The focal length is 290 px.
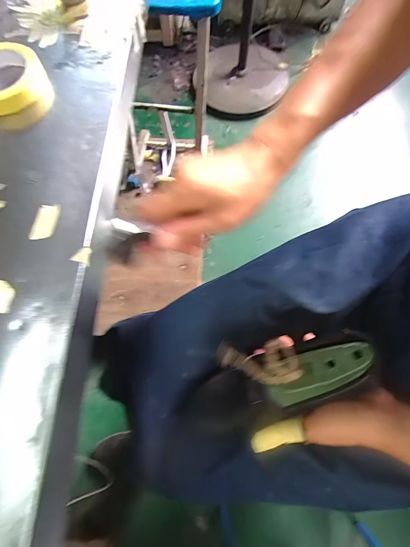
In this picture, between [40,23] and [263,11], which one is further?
[263,11]

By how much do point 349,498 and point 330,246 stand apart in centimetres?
31.3

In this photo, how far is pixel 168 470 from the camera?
0.35 m

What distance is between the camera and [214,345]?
38.2cm

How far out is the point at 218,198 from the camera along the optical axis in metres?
0.27

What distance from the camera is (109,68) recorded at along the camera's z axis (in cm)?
43.7

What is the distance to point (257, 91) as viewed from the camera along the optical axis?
1.36 meters

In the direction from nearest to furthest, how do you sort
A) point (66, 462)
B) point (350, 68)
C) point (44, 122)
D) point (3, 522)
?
point (3, 522)
point (350, 68)
point (44, 122)
point (66, 462)

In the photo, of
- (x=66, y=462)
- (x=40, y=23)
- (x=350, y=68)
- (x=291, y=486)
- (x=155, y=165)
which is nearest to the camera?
(x=350, y=68)

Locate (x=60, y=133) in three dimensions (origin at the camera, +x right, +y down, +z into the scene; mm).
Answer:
(-180, -171, 377)

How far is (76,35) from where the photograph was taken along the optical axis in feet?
1.50

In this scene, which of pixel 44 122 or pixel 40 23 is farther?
pixel 40 23

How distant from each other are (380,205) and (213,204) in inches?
11.02

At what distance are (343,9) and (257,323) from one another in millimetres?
1954

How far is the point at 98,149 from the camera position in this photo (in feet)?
1.21

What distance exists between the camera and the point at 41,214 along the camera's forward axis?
1.090 feet

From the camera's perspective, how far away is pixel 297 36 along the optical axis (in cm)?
162.9

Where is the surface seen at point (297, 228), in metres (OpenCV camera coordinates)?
(0.360, -0.172, 1.182)

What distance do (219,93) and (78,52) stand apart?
1.06 m

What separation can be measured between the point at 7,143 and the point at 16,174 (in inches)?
2.14

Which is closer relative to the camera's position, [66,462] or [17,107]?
[17,107]

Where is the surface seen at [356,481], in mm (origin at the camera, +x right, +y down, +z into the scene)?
(176, 244, 327)

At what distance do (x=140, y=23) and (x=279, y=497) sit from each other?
0.71 metres
